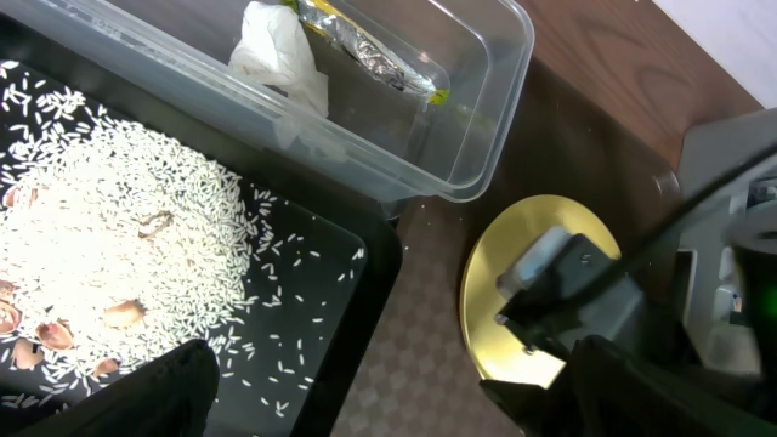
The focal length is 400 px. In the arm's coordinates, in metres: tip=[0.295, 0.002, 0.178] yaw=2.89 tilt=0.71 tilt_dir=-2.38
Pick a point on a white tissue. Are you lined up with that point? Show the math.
White tissue: at (271, 55)
Where the gripper would land, going straight down: (275, 302)
Gap right in the picture ≈ -0.014 m
Gap up in the picture ≈ 0.158 m
Picture right, in the arm's axes = (cos(yaw), sin(yaw)) = (cos(2.89), sin(2.89)) = (-0.969, 0.249)
Picture up, in the arm's axes = (-sin(yaw), cos(yaw)) = (-0.249, -0.969)
Move = gap right × picture right + gap up × picture up = -0.014 × (-0.969, 0.249) + 0.158 × (-0.249, -0.969) = (-0.026, -0.157) m
New position = tip + move = (0.295, 0.002) + (-0.026, -0.157) = (0.269, -0.155) m
Distance to move = √((-0.026)² + (-0.157)²) = 0.159 m
Lined up (within 0.02 m)? 0.159 ≥ 0.02, so no
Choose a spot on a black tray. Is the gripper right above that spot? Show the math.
Black tray: at (338, 226)
Where the gripper would land, going straight down: (275, 302)
Gap right in the picture ≈ 0.041 m
Gap up in the picture ≈ 0.054 m
Picture right, in the arm's axes = (cos(yaw), sin(yaw)) = (cos(2.89), sin(2.89)) = (-0.969, 0.249)
Picture up, in the arm's axes = (-sin(yaw), cos(yaw)) = (-0.249, -0.969)
Move = gap right × picture right + gap up × picture up = 0.041 × (-0.969, 0.249) + 0.054 × (-0.249, -0.969) = (-0.053, -0.042) m
New position = tip + move = (0.295, 0.002) + (-0.053, -0.042) = (0.242, -0.040) m
Distance to move = √((-0.053)² + (-0.042)²) = 0.068 m
Lined up (within 0.02 m)? 0.068 ≥ 0.02, so no
